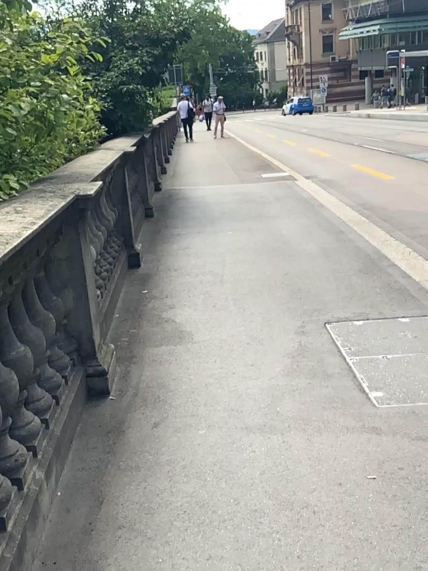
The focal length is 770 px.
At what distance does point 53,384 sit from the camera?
339 centimetres

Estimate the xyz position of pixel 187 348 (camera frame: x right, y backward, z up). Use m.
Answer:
(-0.15, -4.34, -0.36)

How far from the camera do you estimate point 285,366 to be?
13.2 ft

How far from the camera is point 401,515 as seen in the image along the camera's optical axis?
2.63 meters

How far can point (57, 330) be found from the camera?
11.7 ft

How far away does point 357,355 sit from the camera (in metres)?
4.07

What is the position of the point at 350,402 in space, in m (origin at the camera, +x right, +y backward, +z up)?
(0.63, -3.55, -0.54)

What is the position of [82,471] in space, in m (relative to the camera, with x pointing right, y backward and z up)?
(-0.53, -3.08, -0.75)

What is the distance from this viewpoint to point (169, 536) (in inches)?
102

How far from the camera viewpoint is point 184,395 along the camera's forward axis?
3738 millimetres

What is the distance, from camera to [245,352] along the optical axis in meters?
4.24

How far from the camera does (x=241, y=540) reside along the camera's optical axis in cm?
253
